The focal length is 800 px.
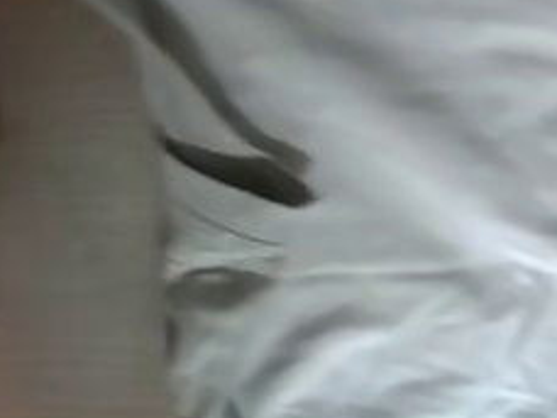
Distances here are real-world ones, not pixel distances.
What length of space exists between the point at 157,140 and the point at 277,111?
0.04m

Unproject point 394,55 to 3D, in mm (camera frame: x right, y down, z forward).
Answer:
(34, -46, 249)

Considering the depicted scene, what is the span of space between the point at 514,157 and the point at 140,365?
0.15m

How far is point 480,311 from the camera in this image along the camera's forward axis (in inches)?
11.33

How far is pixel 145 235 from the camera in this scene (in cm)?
27.6

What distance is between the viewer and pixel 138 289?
28.5 cm

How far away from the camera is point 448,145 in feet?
0.86

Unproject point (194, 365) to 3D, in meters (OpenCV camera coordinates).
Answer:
(-0.032, 0.058, 0.292)

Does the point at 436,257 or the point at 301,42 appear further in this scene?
the point at 436,257

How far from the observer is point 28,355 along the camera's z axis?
0.30m

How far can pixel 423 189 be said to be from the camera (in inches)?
10.53

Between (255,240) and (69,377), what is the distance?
0.316ft

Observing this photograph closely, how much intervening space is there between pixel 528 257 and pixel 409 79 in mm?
76

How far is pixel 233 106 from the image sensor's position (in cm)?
25.5

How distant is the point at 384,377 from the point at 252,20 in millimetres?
140

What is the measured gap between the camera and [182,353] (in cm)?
29.2

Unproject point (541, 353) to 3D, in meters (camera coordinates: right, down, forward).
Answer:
(0.092, 0.052, 0.295)

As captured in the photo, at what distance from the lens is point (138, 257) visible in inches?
10.99

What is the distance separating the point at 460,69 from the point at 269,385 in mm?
131
